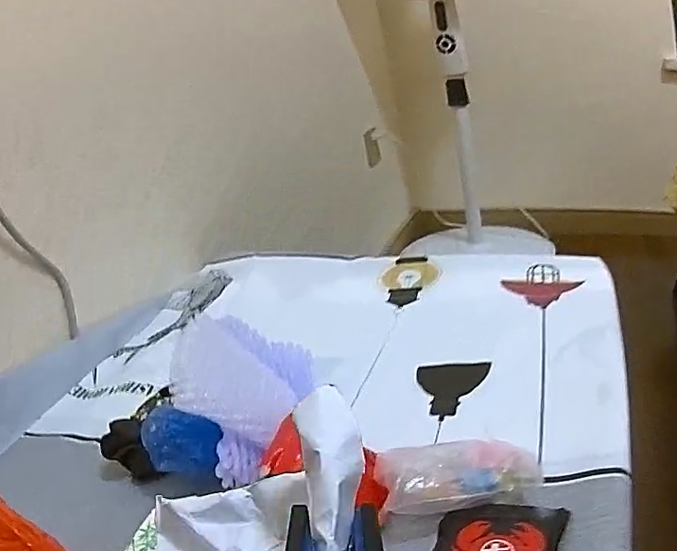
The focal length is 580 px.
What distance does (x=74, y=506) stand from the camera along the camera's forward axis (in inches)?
13.87

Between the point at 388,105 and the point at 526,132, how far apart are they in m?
0.376

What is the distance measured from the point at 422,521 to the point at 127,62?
0.570 m

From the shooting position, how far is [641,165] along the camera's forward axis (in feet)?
4.684

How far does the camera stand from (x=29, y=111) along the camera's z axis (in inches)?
18.85

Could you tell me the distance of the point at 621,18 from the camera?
1.285 metres

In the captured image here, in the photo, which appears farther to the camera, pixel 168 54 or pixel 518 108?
pixel 518 108

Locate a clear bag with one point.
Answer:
[456, 478]

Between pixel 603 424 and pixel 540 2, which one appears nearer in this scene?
pixel 603 424

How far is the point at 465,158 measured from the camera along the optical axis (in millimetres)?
1373

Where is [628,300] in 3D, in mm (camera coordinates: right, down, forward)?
(673, 35, 1239)

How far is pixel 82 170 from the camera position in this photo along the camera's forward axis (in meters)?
0.549

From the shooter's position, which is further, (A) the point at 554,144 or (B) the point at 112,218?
(A) the point at 554,144

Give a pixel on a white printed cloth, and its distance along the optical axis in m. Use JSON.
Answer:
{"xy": [484, 350], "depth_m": 0.442}

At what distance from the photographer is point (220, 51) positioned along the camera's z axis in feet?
2.601

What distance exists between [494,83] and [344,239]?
64.0cm

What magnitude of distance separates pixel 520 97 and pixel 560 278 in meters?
1.083

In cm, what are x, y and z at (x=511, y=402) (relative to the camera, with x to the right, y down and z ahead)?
(11.7, 8.3, 37.5)

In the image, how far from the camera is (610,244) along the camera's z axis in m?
1.501
